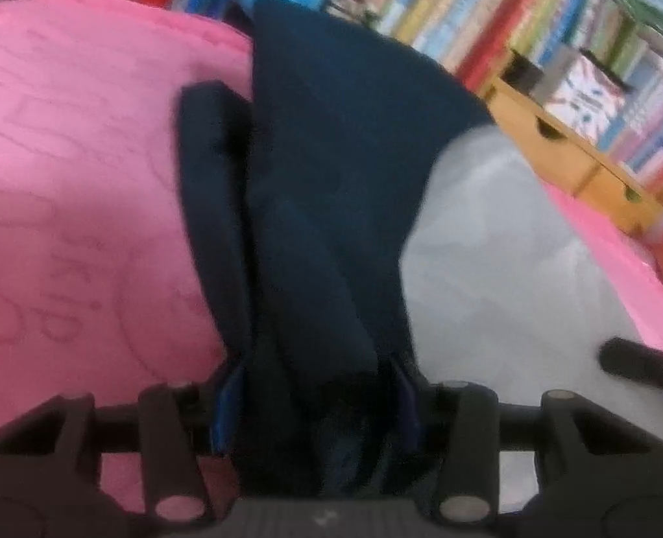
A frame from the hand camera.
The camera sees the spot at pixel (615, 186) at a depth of 663mm.
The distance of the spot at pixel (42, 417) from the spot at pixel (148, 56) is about 301mm.
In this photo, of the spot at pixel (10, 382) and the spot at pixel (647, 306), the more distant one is the spot at pixel (647, 306).
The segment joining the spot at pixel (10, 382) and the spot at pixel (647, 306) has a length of 656mm.
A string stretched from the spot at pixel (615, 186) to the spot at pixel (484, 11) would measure 363mm.
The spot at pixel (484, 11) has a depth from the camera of 489mm.
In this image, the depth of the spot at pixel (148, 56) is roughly 305mm.
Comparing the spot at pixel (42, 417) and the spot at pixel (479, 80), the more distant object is the spot at pixel (479, 80).
